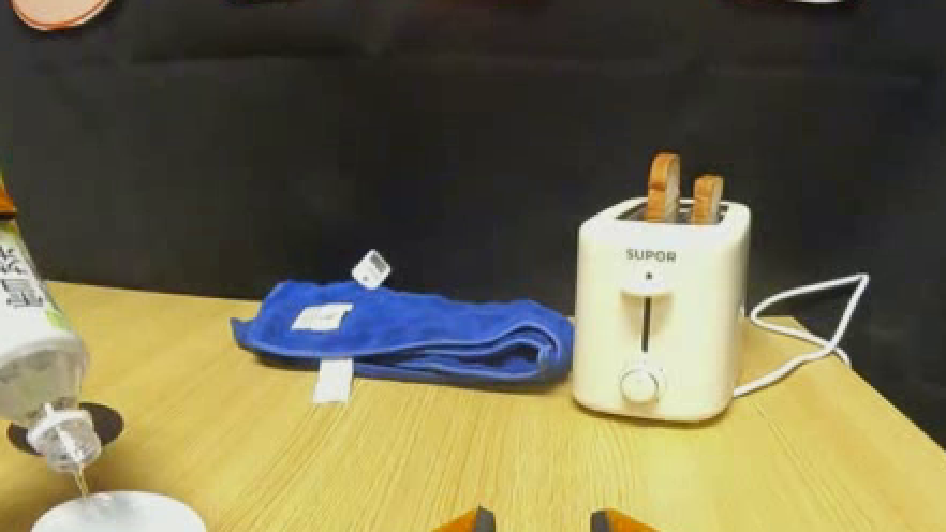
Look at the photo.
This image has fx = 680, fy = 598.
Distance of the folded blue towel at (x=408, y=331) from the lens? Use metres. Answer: Roughly 0.630 metres.
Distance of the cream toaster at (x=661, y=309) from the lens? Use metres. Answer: Roughly 0.474 metres.
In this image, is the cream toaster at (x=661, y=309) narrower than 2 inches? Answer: No.
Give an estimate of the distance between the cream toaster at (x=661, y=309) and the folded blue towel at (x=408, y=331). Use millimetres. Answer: Roughly 265 millimetres.
